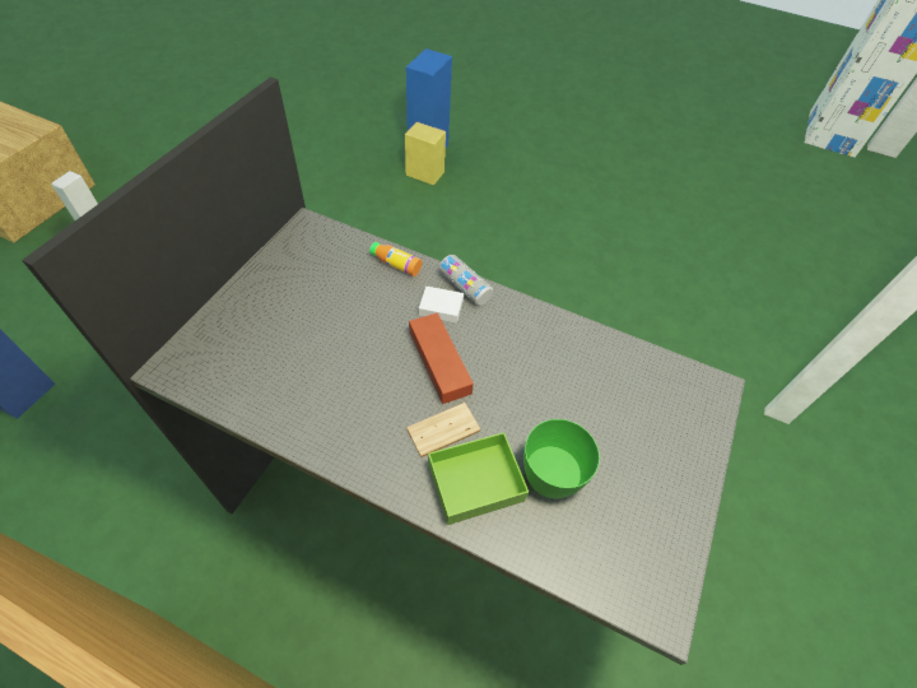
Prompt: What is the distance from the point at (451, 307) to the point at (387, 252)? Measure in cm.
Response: 21.1

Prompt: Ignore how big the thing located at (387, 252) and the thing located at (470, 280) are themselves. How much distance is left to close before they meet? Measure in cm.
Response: 4.5

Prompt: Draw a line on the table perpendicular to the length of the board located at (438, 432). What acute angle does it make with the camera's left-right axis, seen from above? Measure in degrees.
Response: 59

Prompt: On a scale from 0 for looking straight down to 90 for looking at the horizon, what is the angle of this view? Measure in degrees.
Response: 36

